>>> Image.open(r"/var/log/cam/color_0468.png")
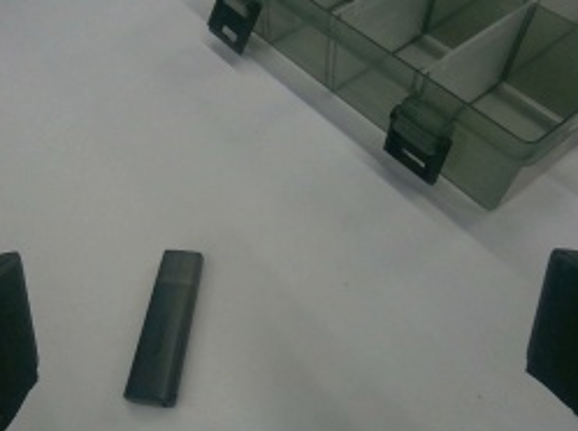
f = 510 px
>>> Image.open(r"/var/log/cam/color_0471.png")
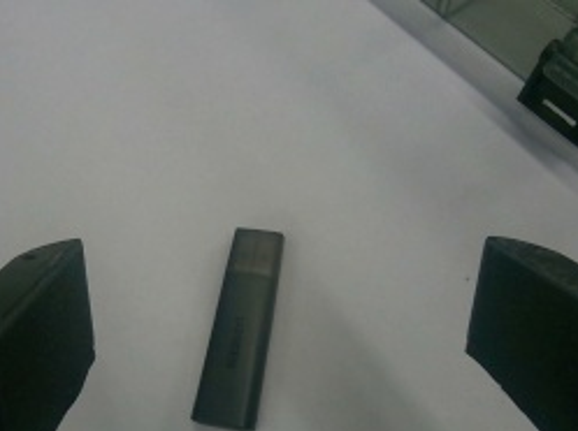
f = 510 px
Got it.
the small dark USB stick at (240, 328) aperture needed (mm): 16
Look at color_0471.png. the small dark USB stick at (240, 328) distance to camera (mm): 147
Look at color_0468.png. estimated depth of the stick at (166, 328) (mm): 184
